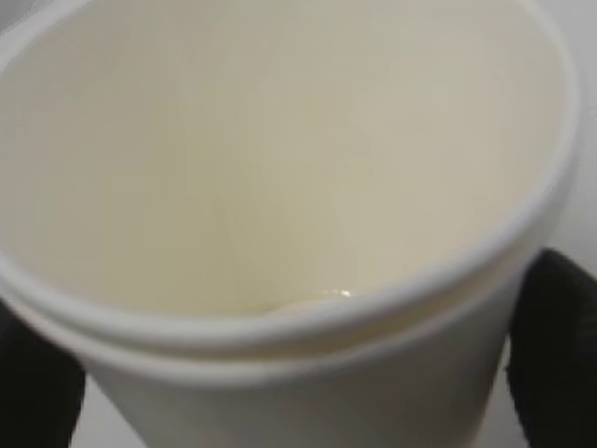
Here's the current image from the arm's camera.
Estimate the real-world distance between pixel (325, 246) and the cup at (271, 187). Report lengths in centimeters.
1.8 cm
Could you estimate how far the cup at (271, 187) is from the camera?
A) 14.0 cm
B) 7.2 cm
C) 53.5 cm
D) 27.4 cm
A
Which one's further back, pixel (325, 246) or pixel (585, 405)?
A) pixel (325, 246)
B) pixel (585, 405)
A
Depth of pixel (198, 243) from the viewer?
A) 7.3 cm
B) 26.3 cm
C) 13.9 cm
C
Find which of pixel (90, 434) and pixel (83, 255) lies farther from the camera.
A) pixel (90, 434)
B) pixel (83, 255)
A
